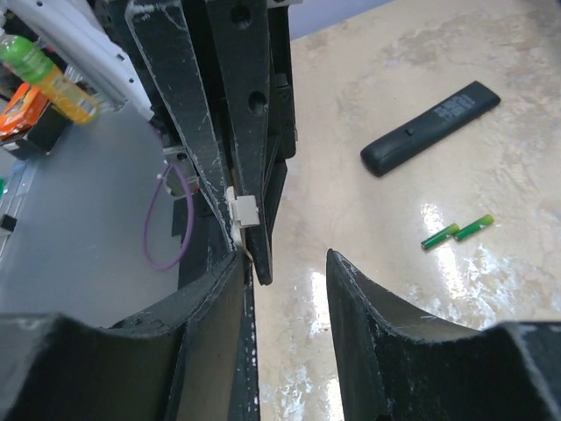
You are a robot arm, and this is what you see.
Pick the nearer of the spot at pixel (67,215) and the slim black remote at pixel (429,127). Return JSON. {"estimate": "slim black remote at pixel (429,127)"}
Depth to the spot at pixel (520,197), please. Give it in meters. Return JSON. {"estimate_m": 0.376}
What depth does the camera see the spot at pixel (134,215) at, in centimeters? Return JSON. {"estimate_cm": 57.1}
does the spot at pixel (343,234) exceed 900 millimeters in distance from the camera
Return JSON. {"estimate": false}
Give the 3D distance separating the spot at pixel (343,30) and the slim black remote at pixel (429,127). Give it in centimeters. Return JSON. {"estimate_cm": 29.5}
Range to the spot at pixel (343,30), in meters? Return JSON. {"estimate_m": 0.616}
